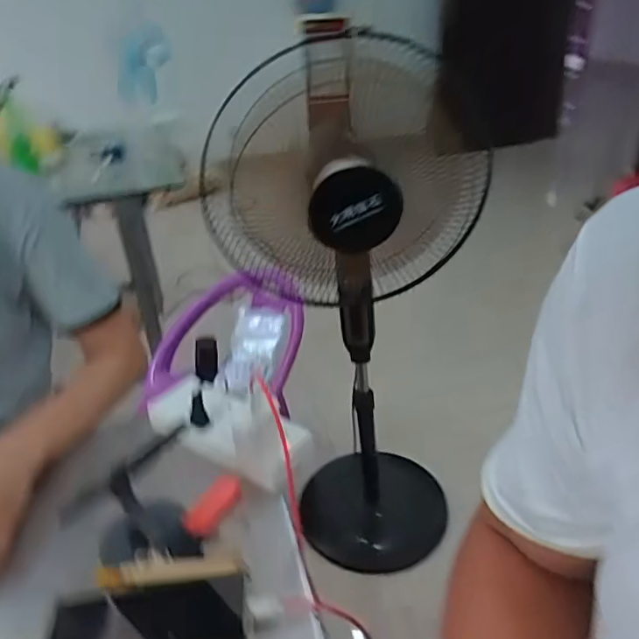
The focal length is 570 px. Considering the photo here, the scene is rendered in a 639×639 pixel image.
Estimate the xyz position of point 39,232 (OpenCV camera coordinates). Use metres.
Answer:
(-0.347, -0.108, 0.706)

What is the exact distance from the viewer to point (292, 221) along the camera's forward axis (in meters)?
1.058

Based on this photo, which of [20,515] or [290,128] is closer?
[20,515]

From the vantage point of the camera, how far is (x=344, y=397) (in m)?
1.576

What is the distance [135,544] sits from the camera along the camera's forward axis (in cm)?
52.8

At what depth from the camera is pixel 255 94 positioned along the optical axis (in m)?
0.773

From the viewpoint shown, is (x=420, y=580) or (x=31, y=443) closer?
(x=31, y=443)

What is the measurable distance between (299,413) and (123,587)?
1047 mm

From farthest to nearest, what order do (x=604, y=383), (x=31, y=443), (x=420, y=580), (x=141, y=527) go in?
1. (x=420, y=580)
2. (x=31, y=443)
3. (x=141, y=527)
4. (x=604, y=383)

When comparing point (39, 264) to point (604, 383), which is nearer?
point (604, 383)

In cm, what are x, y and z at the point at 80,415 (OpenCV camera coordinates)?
(-27.4, 11.0, 65.0)

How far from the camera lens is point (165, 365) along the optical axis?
1484 millimetres

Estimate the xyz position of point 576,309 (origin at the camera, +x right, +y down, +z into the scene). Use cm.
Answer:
(12.7, -0.5, 28.1)

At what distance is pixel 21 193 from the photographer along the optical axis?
65.5cm

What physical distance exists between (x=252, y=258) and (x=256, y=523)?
492mm

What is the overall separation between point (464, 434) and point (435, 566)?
1.962 feet

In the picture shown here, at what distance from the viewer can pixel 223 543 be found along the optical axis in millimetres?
515

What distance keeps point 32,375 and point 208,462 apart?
30.4 cm

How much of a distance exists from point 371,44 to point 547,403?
0.579 meters

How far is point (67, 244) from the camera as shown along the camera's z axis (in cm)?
75.9

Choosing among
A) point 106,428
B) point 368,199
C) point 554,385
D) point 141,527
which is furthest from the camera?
point 368,199

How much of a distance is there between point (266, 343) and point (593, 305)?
1.234 meters

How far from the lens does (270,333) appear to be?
4.855ft
